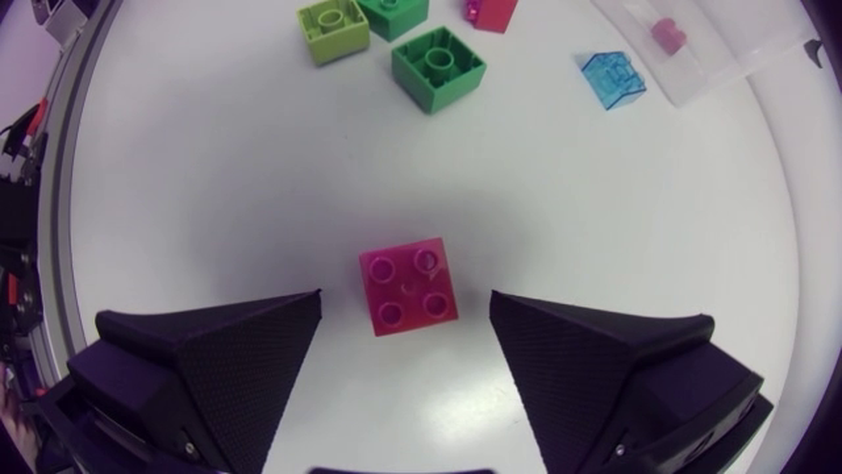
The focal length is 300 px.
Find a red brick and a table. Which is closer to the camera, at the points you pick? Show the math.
Red brick: pixel (409, 286), depth ~ 10.7 cm
Table: pixel (632, 210), depth ~ 13.6 cm
Comparison: 10.7 < 13.6
Answer: red brick
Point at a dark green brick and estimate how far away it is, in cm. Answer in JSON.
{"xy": [438, 66], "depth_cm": 13.0}
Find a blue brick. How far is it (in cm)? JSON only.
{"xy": [615, 77], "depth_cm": 13.0}
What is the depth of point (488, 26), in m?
0.147
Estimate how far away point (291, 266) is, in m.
0.125
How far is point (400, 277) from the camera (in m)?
0.107
